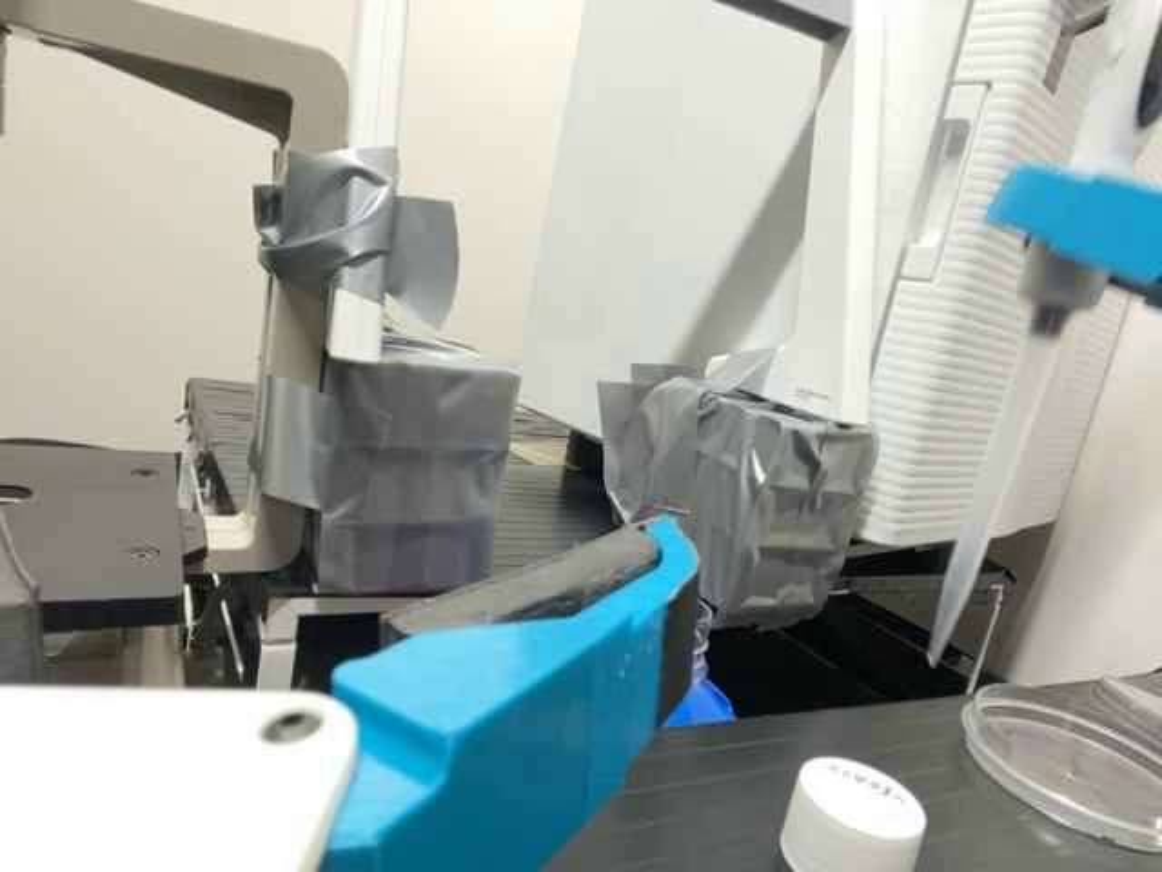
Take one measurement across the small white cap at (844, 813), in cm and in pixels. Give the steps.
Actual size ~ 4.2 cm
Edges: (785, 813), (925, 813)
Size in pixels = 925 - 785 = 140 px
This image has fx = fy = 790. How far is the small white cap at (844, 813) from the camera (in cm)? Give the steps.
Distance = focal length * actual size / size in pixels = 790 * 4.2 / 140 = 23.7 cm
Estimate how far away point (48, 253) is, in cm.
95.5
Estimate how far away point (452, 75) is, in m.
1.10
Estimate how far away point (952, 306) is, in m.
0.47
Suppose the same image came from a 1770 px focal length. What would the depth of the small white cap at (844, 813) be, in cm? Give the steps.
Distance = focal length * actual size / size in pixels = 1770 * 4.2 / 140 = 53.1 cm
